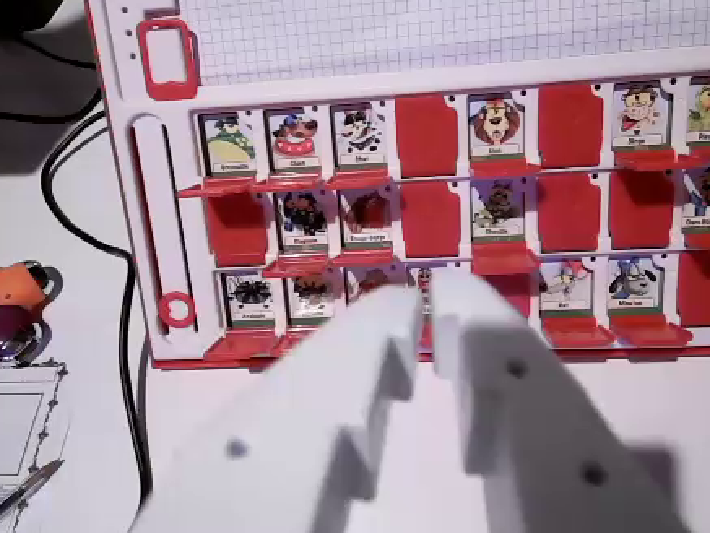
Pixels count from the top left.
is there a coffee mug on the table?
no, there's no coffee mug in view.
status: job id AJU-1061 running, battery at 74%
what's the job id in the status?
AJU-1061
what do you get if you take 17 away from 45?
45 minus 17 is 28.
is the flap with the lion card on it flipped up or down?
flipped up, picture showing
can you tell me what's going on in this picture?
a red and white game board with rows of little animal cards sits on a white surface, with a grid-lined area along its top. a pale gripper reaches in from the bottom, and a black cable, a pen and an orange and purple object are over on the left.
Where along the depth axis is the point seen at (2, 335), counting from the camera?
313 mm.
